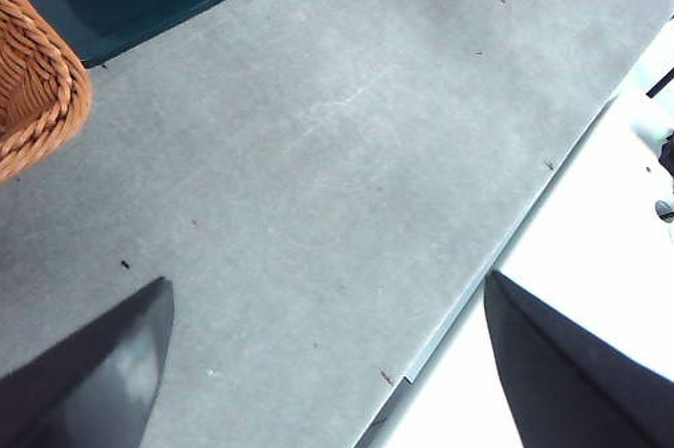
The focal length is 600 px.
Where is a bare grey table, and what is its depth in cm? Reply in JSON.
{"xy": [335, 133], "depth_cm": 40.6}
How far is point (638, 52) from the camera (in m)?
0.584
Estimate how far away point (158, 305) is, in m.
0.112
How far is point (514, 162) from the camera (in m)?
0.457
